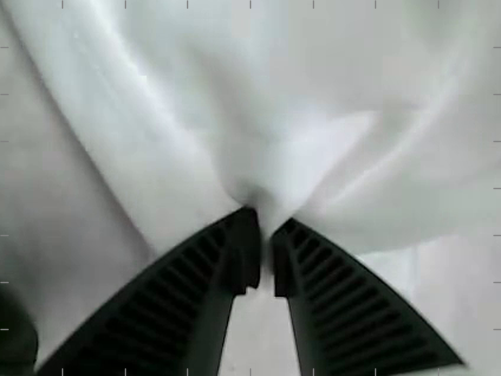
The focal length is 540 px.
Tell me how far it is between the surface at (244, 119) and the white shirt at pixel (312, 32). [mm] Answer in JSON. {"value_mm": 27}
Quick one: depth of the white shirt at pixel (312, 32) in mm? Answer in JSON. {"value_mm": 124}
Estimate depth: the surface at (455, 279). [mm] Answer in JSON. {"value_mm": 144}
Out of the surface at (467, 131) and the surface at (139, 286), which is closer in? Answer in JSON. {"value": "surface at (139, 286)"}
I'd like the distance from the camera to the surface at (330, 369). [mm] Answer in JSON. {"value_mm": 93}
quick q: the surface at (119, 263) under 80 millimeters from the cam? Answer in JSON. {"value": false}
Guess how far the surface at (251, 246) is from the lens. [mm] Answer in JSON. {"value_mm": 132}
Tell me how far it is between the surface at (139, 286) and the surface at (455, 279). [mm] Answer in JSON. {"value_mm": 84}
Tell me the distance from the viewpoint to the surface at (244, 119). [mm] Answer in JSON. {"value_mm": 132}
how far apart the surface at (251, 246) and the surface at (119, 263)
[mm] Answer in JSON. {"value_mm": 31}
